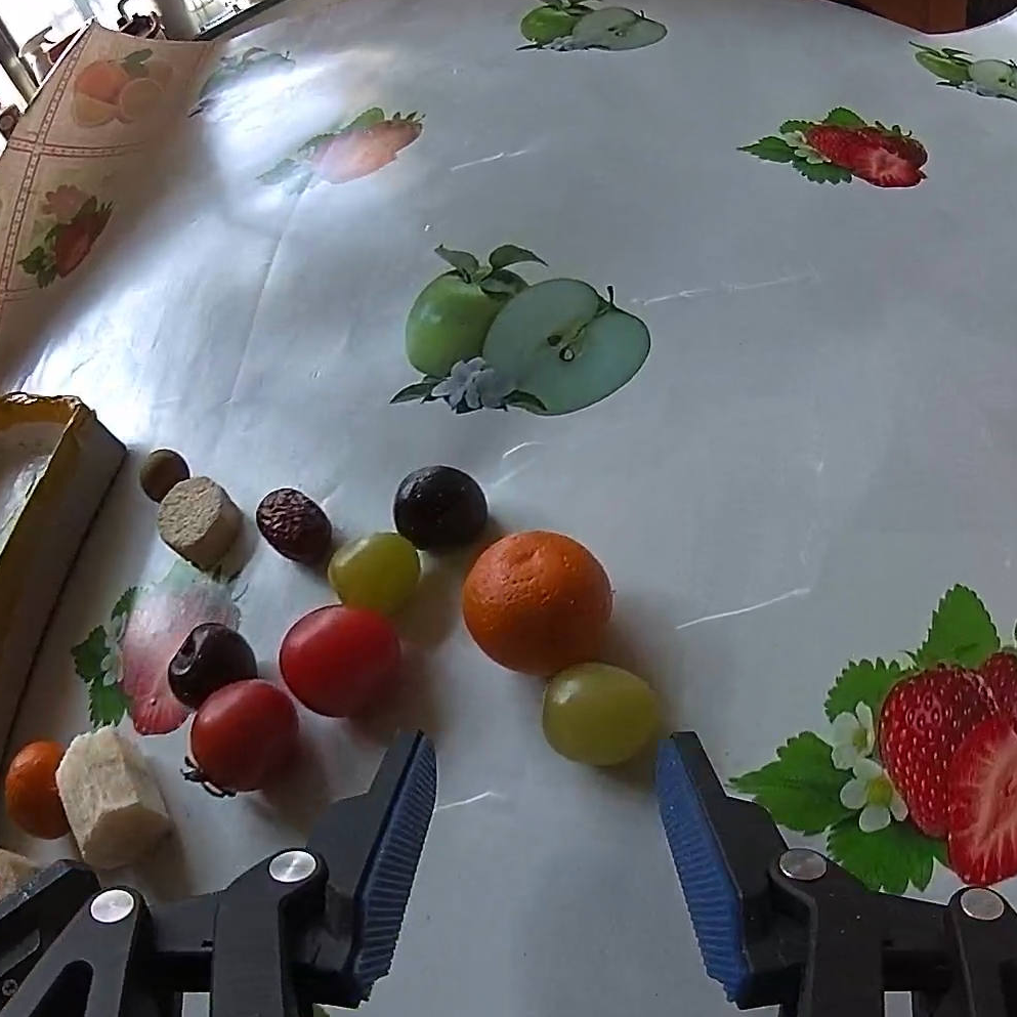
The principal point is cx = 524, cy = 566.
Q1. In metres, what is the displacement from the camera's optical center to the pale cut chunk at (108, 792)? Use the axes x right, y down, z forward.
A1. [-0.129, 0.061, 0.147]

